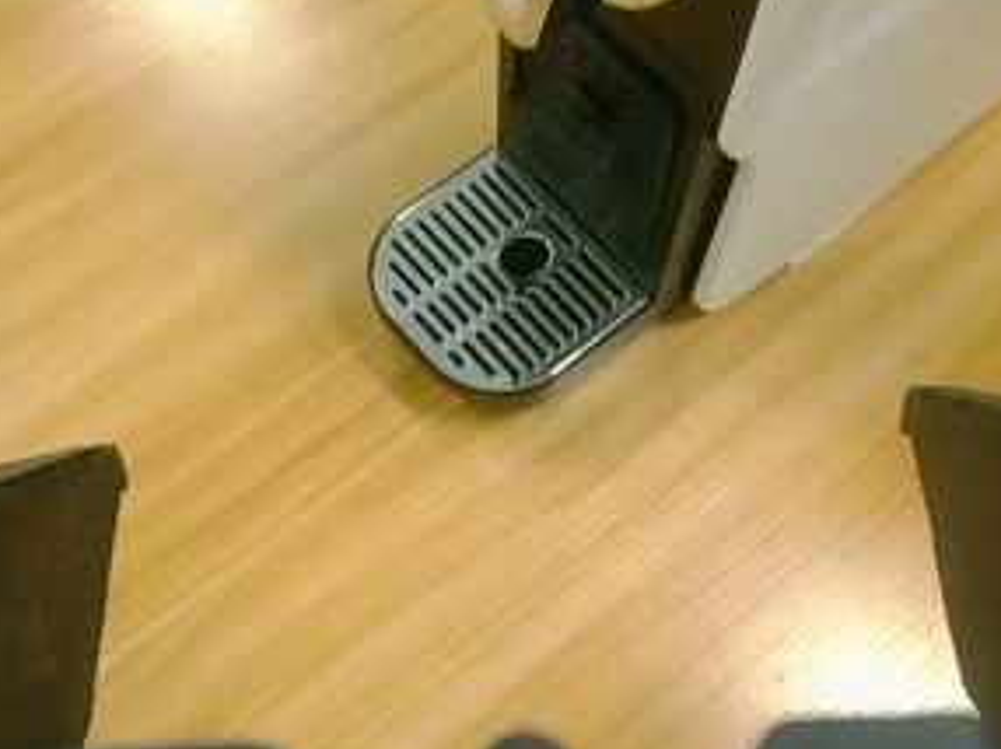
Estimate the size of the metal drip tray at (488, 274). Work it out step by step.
Physical size ≈ 8.4 cm
Edge pixels: (413, 203), (577, 367)
Size in pixels = sqrt((577 - 413)^2 + (367 - 203)^2) = 232 px
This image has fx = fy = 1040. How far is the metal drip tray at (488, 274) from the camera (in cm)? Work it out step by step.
Distance = focal length * physical size / size in pixels = 1040 * 8.4 / 232 = 37.7 cm
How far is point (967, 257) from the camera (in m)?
0.397
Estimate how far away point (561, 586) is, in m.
0.354
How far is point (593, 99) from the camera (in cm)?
30.6
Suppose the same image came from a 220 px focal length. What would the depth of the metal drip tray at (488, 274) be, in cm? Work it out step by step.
Distance = focal length * physical size / size in pixels = 220 * 8.4 / 232 = 8.0 cm
